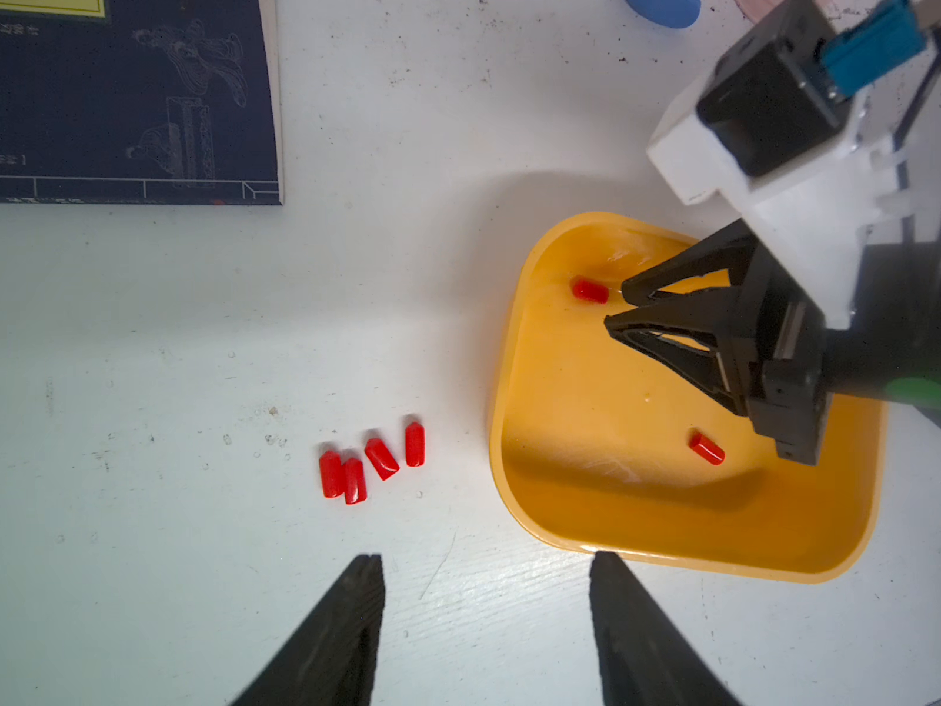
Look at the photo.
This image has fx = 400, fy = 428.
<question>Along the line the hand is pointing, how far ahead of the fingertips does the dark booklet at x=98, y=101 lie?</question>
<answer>17.8 cm more.</answer>
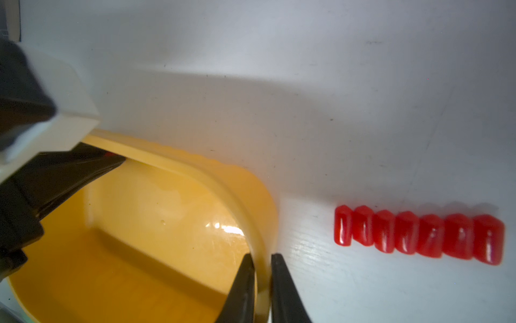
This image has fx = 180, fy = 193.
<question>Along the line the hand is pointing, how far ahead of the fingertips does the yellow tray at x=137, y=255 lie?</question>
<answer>6.7 cm more.</answer>
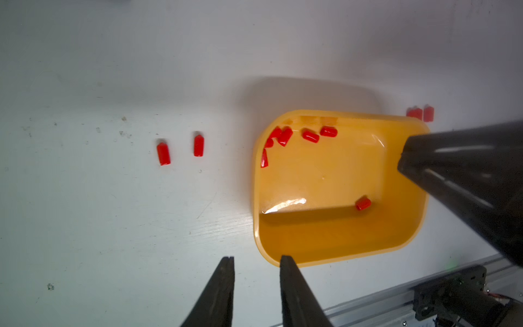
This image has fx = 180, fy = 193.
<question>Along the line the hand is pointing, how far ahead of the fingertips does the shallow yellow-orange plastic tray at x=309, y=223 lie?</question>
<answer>14.2 cm more.</answer>
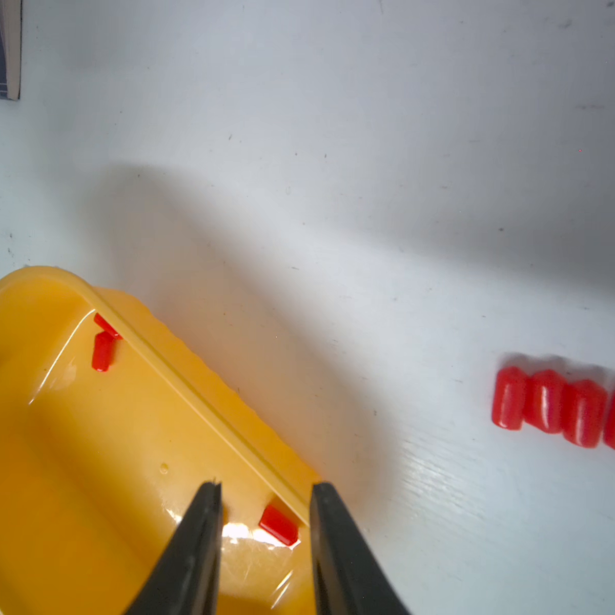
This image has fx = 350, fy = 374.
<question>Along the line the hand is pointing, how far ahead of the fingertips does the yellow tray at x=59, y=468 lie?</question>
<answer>11.1 cm more.</answer>
